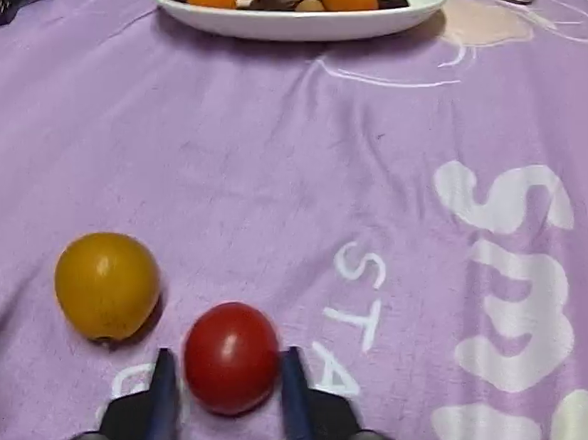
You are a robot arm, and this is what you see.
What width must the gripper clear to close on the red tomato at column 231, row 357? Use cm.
2.8 cm.

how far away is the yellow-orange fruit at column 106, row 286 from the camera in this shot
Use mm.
132 mm.

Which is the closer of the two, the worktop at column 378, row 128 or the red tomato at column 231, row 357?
The red tomato.

